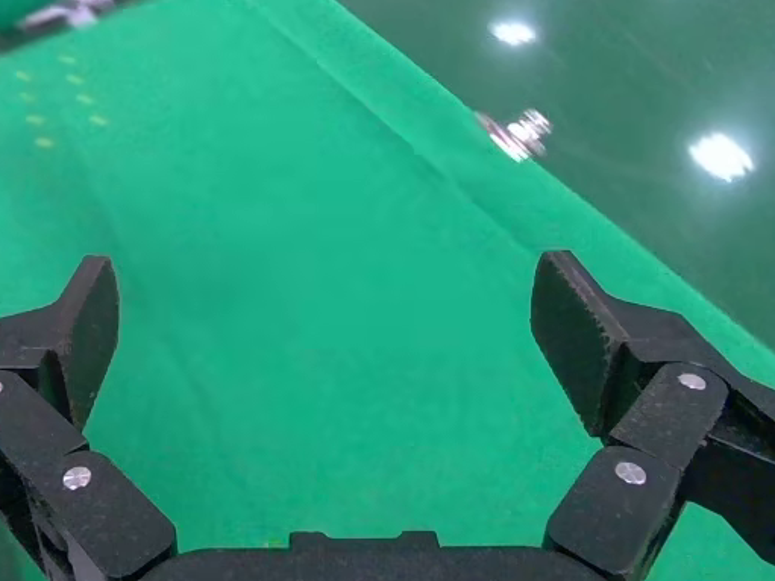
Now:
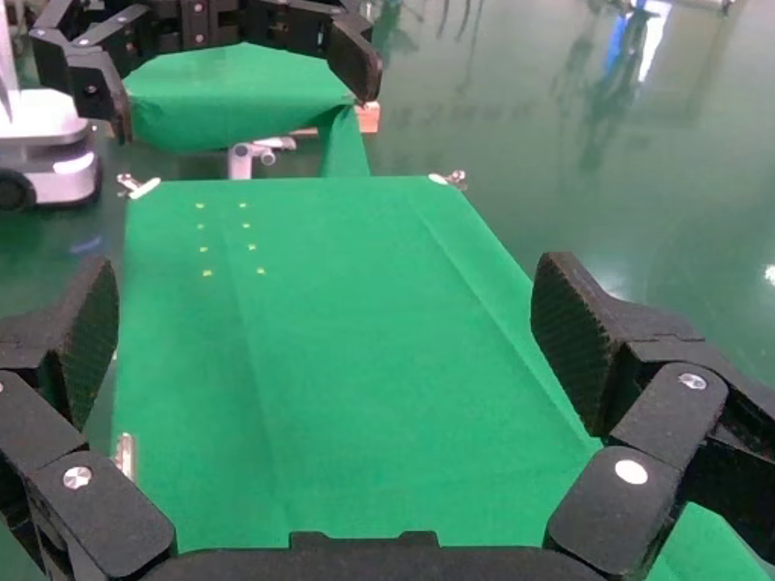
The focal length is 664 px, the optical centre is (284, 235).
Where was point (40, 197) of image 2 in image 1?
out of view
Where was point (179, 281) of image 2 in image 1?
[18, 162]
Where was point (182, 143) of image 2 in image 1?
[0, 17]
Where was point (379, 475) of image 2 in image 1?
[253, 276]
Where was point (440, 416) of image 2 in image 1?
[303, 199]
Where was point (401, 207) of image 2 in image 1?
[231, 3]
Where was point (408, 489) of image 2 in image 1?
[283, 279]
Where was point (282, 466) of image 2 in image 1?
[158, 302]
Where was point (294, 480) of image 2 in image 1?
[172, 311]
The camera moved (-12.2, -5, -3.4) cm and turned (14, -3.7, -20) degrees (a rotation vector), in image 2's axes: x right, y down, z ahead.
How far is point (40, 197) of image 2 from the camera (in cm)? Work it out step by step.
In image 1: out of view, so can't triangulate
Depth by eye ≈ 199.9 cm
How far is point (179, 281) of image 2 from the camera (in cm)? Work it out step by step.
In image 1: (18, 162)
Lens distortion: small
Corrected for the turn = (18, 162) rotated by (-14, 3.7, 20) degrees = (81, 245)
Parallax in x = 81 − 179 = -98 px
Pixels from centre = 81 − 284 = -203 px
Depth = (focal length × move right − pixels from centre × move ahead) / parallax = (664 × (-12.2) − (-203) × (-3.4)) / (-98) = (-8100.8 − 690.2) / (-98) = -8791 / (-98) = 89.7 cm
